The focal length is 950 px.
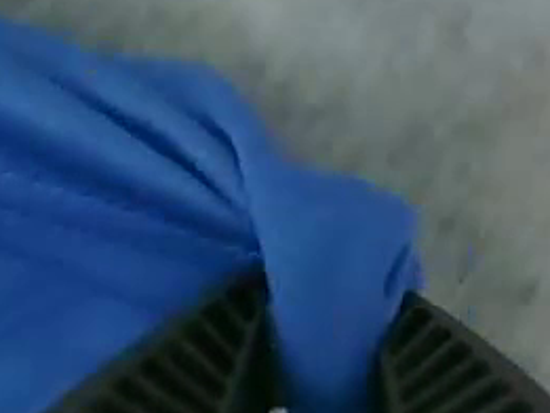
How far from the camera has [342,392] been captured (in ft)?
0.39

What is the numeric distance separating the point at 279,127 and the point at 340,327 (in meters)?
0.14

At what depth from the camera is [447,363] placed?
112mm

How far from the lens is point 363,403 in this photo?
0.12m

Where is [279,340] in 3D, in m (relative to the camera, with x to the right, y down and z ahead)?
(0.001, 0.017, 0.123)

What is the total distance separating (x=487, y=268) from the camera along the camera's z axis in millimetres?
270

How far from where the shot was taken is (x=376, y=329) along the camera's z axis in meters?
0.12

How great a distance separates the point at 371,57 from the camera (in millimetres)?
262

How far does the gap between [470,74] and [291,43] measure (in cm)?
5.7

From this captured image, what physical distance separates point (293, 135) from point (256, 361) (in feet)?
0.46

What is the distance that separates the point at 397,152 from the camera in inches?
10.34

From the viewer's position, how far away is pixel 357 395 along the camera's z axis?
0.394 ft

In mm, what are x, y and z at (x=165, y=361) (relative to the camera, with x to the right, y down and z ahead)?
(-12, 17, 109)

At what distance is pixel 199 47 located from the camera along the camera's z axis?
0.798ft

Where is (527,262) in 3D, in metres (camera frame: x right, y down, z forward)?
(0.074, 0.017, 0.276)
